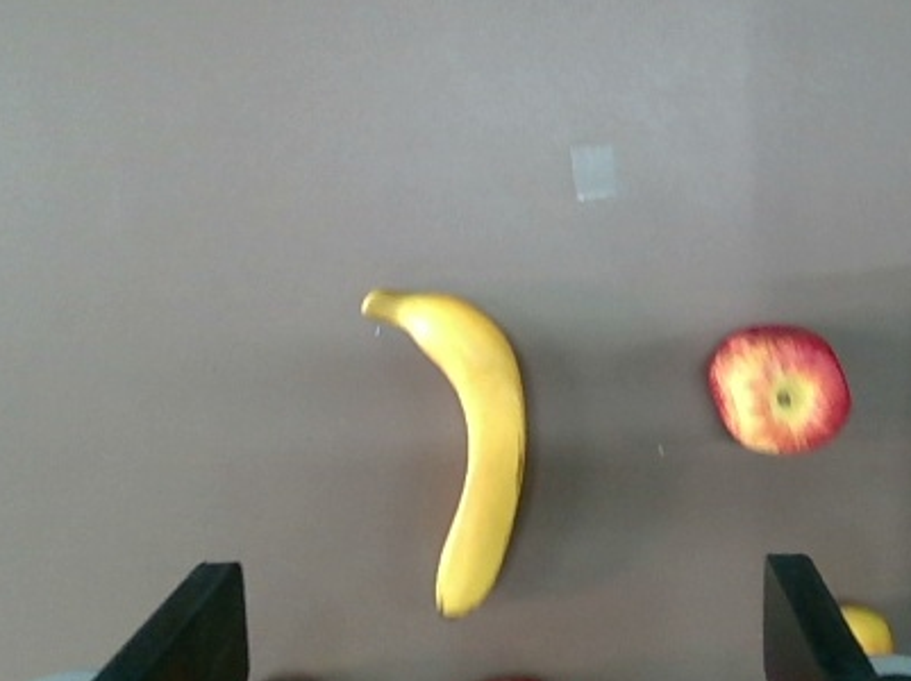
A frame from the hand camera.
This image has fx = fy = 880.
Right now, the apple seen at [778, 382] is 0.320 m from the gripper tips.
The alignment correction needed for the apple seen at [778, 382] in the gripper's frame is 0.121 m right and 0.035 m down.
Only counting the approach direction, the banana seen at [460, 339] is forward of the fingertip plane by 0.325 m.
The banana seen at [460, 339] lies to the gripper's left.
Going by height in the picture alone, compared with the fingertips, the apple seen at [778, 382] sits higher.
